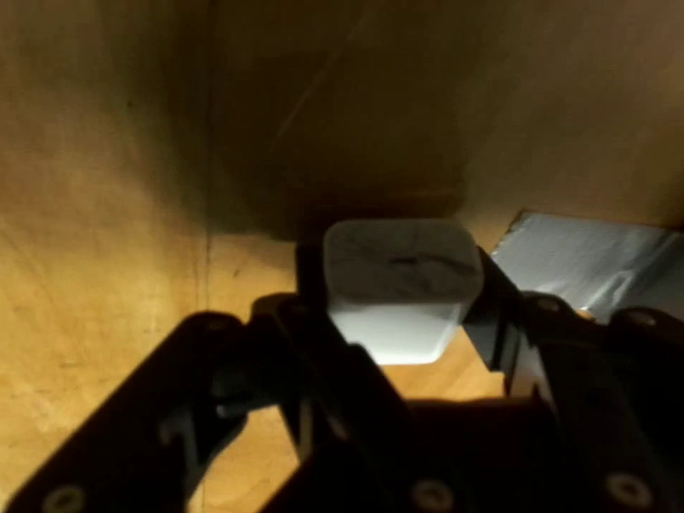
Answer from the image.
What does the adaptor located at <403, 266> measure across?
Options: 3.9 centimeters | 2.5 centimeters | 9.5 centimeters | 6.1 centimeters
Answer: 3.9 centimeters
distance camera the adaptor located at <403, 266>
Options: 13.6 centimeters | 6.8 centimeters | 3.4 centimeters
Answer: 13.6 centimeters
